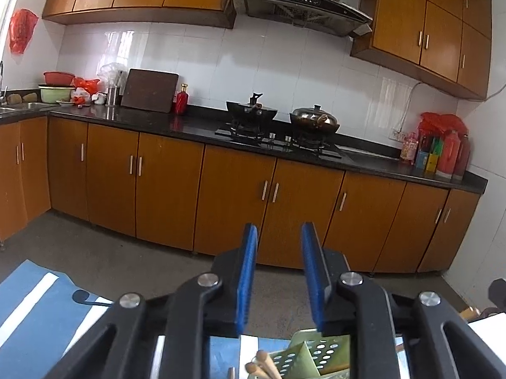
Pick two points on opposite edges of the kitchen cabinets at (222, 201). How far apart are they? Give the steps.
Actual size ≈ 37.2 cm
Opposite edges: (198, 197), (265, 210)
Apparent size = sqrt((265 - 198)^2 + (210 - 197)^2) = 68 px
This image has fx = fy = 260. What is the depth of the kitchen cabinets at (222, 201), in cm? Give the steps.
Depth = focal length * actual size / apparent size = 260 * 37.2 / 68 = 142.2 cm
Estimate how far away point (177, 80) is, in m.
1.692
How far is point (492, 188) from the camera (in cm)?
140.3
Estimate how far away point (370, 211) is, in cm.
145.1
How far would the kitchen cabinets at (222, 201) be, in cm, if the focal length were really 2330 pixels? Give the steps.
Depth = focal length * actual size / apparent size = 2330 * 37.2 / 68 = 1274.6 cm
